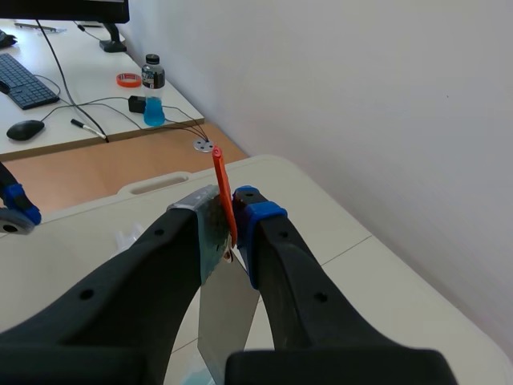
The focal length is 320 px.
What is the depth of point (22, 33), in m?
1.368
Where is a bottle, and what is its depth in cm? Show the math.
Position in the image: (154, 74)
Endpoints: (153, 54), (153, 126)
Size in pixels = 126 - 54 = 72 px
Actual size ≈ 22.7 cm
Distance from the camera = focal length * actual size / size in pixels = 320 * 22.7 / 72 = 100.9 cm
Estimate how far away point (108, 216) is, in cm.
47.7
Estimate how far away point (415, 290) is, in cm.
48.2
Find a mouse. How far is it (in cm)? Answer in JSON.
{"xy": [26, 130], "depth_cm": 87.4}
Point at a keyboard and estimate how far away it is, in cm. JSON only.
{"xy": [29, 92], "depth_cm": 102.2}
